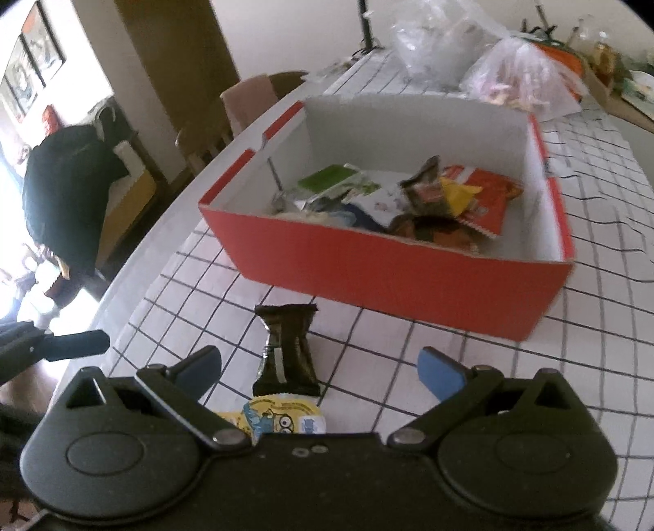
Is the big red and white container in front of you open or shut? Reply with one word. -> Open
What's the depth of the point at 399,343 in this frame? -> 0.241 metres
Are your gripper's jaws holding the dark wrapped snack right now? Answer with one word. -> No
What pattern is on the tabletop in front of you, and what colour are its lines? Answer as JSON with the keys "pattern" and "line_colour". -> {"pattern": "grid", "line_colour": "black"}
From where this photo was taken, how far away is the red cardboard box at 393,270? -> 0.195 metres
